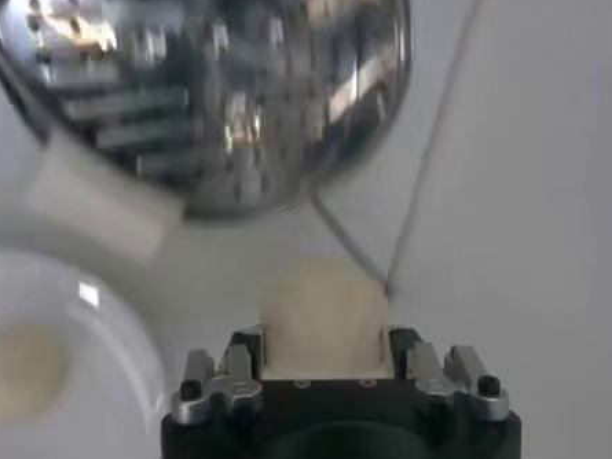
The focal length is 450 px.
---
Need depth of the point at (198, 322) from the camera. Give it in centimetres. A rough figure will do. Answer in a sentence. From the viewpoint of this photo, the point at (198, 322) is 48 cm away.
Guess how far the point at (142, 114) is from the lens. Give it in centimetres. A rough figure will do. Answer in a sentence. Seen from the camera, the point at (142, 114) lies at a depth of 33 cm.
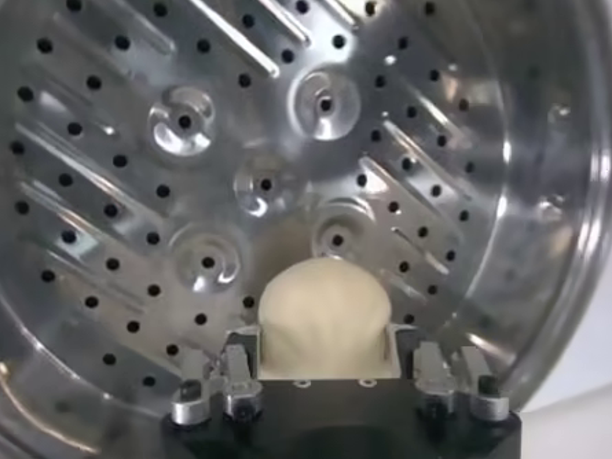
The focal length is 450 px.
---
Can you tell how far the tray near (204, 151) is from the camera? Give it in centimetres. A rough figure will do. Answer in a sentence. The camera sees the tray near (204, 151) at a depth of 23 cm.
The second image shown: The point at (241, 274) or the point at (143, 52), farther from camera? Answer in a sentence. Of the point at (241, 274) and the point at (143, 52), the camera is farther from the point at (241, 274).
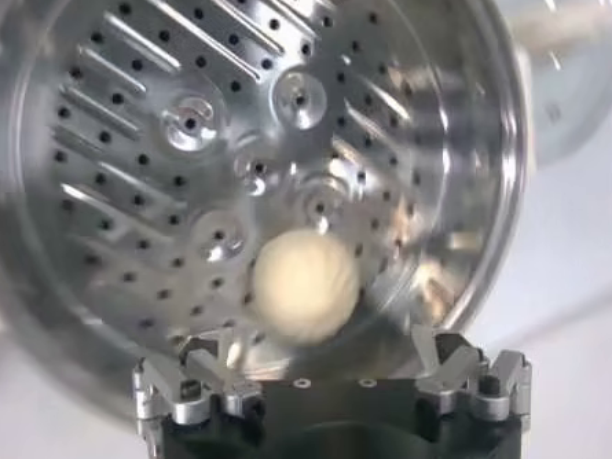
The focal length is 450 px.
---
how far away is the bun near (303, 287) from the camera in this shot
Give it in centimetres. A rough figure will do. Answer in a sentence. The distance between the lens and the bun near (303, 287) is 28 cm.
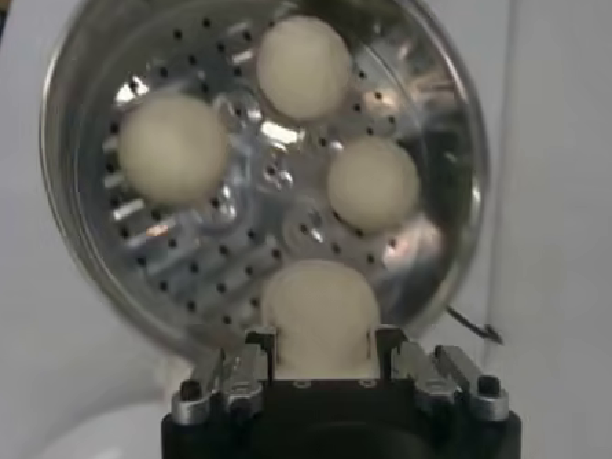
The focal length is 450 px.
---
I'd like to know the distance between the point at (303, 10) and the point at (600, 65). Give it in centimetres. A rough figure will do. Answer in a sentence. Between the point at (303, 10) and the point at (600, 65), the distance is 37 cm.
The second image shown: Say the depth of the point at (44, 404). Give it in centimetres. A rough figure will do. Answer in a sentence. The point at (44, 404) sits 20 cm from the camera.
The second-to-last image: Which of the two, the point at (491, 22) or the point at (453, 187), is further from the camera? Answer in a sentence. Of the two, the point at (491, 22) and the point at (453, 187), the farther is the point at (453, 187).
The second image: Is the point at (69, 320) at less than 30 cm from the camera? yes
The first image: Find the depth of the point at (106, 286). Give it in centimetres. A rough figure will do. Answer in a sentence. The distance between the camera and the point at (106, 286) comes out to 44 cm.
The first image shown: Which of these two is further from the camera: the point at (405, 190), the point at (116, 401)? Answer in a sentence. Comparing the point at (116, 401) and the point at (405, 190), the more distant object is the point at (405, 190).
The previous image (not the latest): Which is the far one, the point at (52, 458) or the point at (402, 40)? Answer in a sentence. Of the point at (52, 458) and the point at (402, 40), the camera is farther from the point at (52, 458).
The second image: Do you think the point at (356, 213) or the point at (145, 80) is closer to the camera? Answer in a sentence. Between the point at (356, 213) and the point at (145, 80), the one that comes first in depth is the point at (145, 80).
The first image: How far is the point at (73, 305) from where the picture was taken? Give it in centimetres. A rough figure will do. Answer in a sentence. The camera is separated from the point at (73, 305) by 42 cm.
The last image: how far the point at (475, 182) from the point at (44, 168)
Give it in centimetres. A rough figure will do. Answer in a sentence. distance from the point at (475, 182) to the point at (44, 168) is roughly 28 cm
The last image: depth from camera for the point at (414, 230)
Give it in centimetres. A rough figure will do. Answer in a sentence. The z-distance from the camera to the point at (414, 230) is 36 cm.
